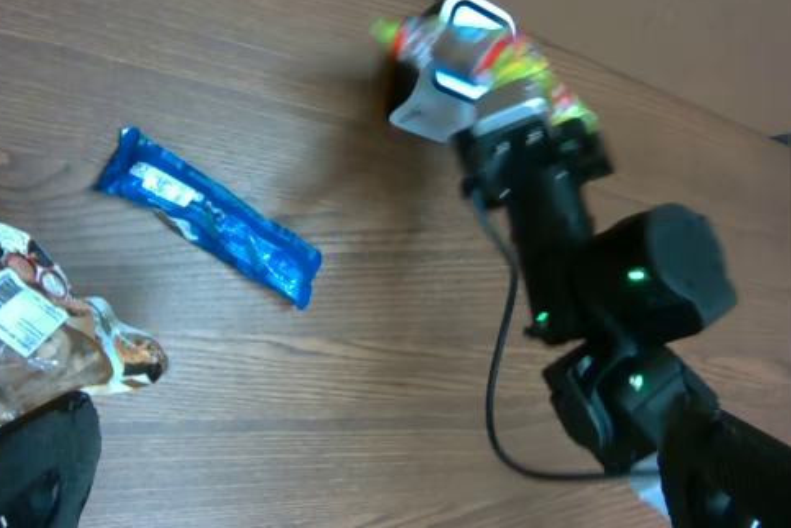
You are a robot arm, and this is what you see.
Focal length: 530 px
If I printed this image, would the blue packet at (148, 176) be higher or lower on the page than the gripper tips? higher
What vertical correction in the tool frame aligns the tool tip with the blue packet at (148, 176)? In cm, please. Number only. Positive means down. 6.4
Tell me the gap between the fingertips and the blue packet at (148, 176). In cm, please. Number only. 35.3
